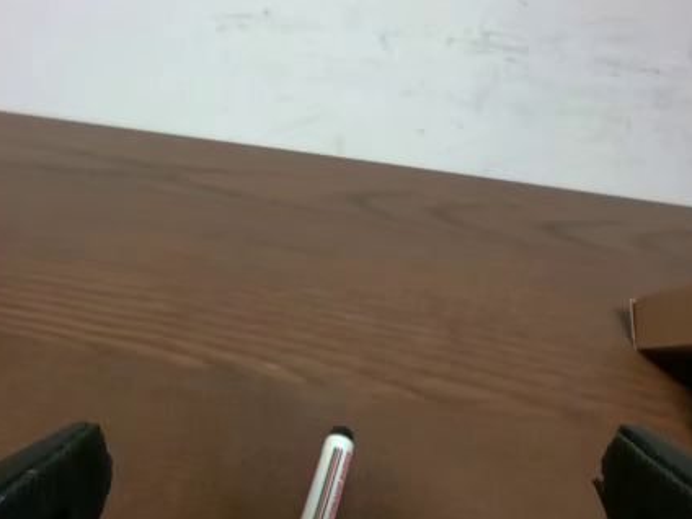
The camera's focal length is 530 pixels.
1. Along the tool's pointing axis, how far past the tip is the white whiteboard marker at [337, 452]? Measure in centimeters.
12.9
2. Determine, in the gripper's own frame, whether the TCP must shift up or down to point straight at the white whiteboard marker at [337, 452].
down
